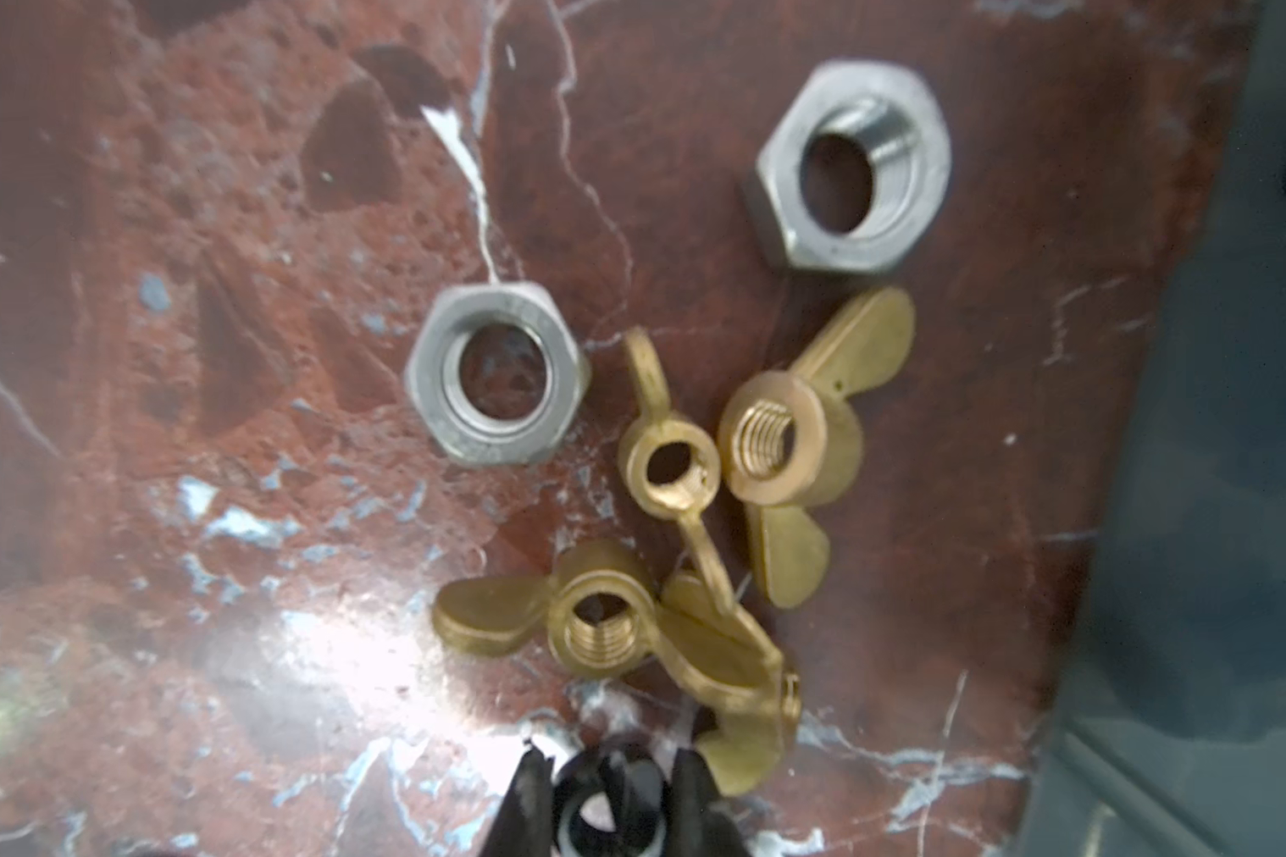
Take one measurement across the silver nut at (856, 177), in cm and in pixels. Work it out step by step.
Actual span ≈ 2.4 cm
Opposite edges: (778, 125), (928, 225)
Apparent span = √((928 − 778)² + (225 − 125)²) = 180 px
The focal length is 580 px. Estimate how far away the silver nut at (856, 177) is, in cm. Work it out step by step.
Depth = focal length × actual span / apparent span = 580 × 2.4 / 180 = 7.7 cm
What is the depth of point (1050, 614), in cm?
10.4
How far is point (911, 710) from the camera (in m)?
0.11
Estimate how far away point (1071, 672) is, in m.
0.10
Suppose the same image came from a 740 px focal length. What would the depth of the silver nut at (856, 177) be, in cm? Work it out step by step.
Depth = focal length × actual span / apparent span = 740 × 2.4 / 180 = 9.9 cm
